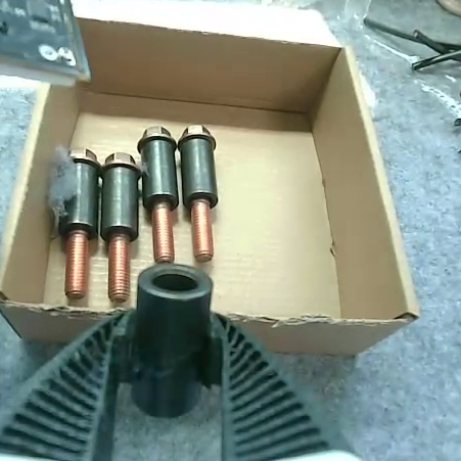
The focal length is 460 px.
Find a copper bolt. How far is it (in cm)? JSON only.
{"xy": [199, 211], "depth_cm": 22.3}
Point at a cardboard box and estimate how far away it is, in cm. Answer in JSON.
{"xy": [309, 267], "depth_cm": 22.8}
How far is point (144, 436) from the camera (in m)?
0.182
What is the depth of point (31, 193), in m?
0.177
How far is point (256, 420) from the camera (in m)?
0.085
